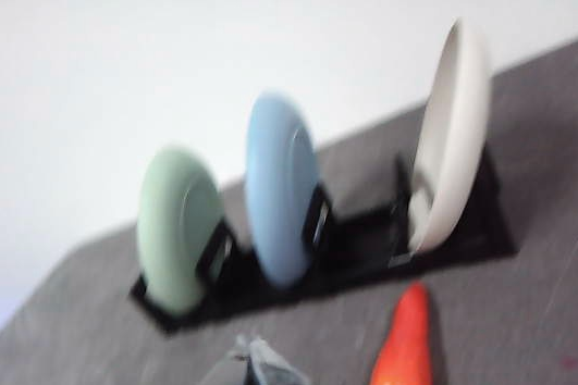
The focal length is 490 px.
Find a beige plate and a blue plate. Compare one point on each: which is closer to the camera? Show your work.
Beige plate: at (451, 128), depth ~ 34.7 cm
Blue plate: at (283, 183), depth ~ 42.8 cm
Compare the depths: 34.7 < 42.8
Answer: beige plate
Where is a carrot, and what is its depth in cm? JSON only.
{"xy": [405, 354], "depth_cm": 35.4}
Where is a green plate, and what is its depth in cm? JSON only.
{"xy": [175, 224], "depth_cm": 47.5}
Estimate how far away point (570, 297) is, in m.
0.35
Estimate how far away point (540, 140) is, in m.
0.51
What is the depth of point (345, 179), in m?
0.68
